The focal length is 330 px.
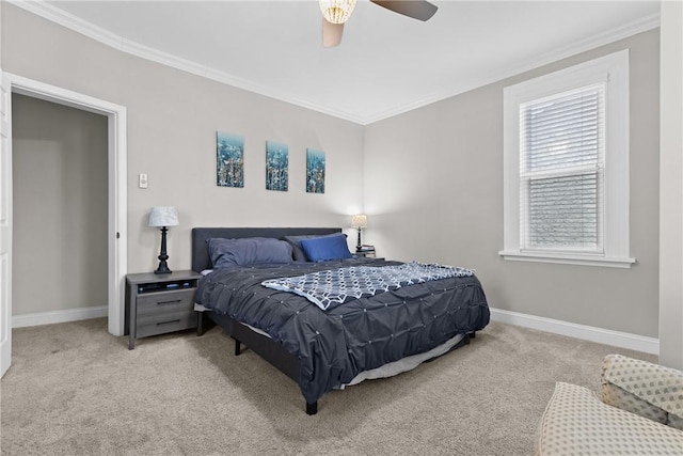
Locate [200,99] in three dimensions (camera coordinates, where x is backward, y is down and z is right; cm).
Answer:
(-373, -144, -159)

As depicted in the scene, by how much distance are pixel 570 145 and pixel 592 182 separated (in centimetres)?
42

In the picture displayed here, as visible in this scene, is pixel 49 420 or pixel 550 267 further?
pixel 550 267

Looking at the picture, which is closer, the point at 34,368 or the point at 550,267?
the point at 34,368

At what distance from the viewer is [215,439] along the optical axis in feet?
5.45

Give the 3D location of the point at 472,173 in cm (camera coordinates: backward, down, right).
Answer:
(-400, -66, 158)

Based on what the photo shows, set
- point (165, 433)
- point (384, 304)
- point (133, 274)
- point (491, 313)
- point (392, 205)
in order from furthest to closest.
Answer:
point (392, 205) → point (491, 313) → point (133, 274) → point (384, 304) → point (165, 433)

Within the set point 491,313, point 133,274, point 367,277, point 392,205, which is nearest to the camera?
point 367,277

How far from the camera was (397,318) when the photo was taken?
85.3 inches

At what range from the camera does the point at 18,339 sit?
3.01 m

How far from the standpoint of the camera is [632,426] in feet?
3.07

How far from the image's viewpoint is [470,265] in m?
4.02

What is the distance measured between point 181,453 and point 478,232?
3519 mm

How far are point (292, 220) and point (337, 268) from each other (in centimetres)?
154

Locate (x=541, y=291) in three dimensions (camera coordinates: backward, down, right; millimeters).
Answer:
(-3434, 653, 2075)

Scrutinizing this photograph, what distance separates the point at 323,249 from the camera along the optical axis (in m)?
4.00

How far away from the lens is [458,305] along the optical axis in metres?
2.66

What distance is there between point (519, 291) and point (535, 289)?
161 mm

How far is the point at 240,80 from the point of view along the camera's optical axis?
13.1 ft

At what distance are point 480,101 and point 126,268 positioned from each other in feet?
13.9

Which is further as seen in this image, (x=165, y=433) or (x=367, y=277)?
(x=367, y=277)

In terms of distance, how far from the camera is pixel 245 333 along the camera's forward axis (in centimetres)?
245

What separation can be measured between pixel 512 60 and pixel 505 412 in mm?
3347
